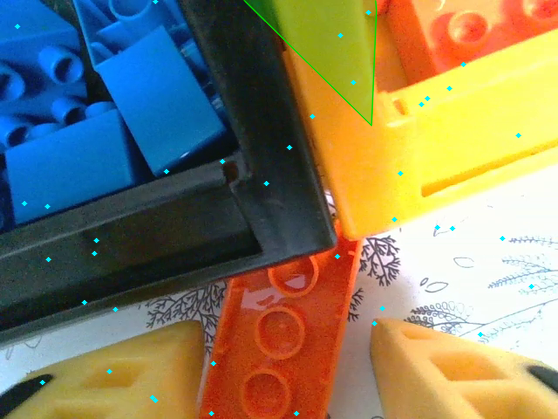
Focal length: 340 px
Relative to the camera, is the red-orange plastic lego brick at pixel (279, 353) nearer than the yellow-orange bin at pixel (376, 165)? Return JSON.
{"estimate": false}
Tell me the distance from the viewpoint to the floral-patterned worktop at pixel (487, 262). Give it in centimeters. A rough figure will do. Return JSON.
{"estimate_cm": 9}
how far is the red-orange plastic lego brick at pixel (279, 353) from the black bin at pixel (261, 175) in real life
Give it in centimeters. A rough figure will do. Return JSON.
{"estimate_cm": 5}
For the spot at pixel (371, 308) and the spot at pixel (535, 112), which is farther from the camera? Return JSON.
{"estimate": "spot at pixel (371, 308)"}
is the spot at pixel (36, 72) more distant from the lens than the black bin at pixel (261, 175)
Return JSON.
{"estimate": true}
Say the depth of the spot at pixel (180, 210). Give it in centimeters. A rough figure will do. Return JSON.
{"estimate_cm": 6}
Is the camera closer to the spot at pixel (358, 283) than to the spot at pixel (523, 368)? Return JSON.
{"estimate": false}
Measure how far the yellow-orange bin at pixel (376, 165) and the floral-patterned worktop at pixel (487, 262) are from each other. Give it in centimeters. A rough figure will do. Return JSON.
{"estimate_cm": 6}
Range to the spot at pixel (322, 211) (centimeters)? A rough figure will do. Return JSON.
{"estimate_cm": 6}
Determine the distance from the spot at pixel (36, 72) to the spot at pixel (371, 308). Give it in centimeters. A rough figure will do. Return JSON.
{"estimate_cm": 11}
